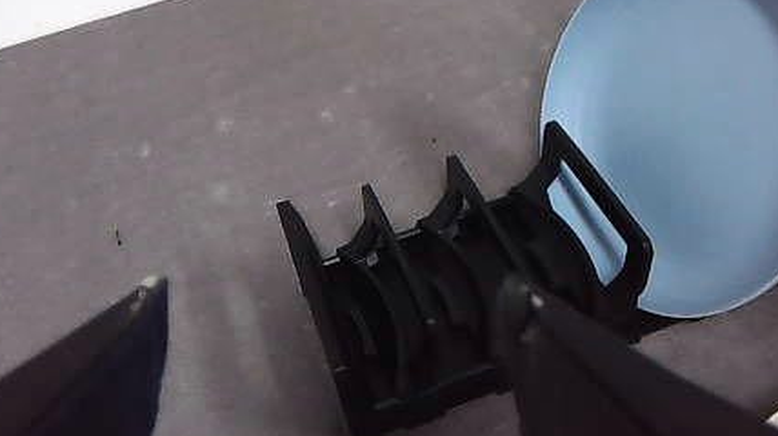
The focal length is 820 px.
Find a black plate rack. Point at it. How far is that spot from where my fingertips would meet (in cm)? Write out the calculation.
Where the fingertips would meet: at (335, 304), depth: about 13.3 cm
Black plate rack: at (377, 336), depth: about 47.8 cm
Ahead = object depth - fingertip depth = 47.8 - 13.3 = 34.5 cm
Right of the fingertips: about 2.4 cm
Down from the fingertips: about 8.9 cm
Distance = sqrt(ahead^2 + right^2 + down^2) = sqrt(34.5^2 + 2.4^2 + 8.9^2) = 35.7 cm
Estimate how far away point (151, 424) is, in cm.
12.0
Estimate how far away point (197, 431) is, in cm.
47.2
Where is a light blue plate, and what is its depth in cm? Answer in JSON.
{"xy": [698, 77], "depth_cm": 45.8}
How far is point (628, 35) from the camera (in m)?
0.49
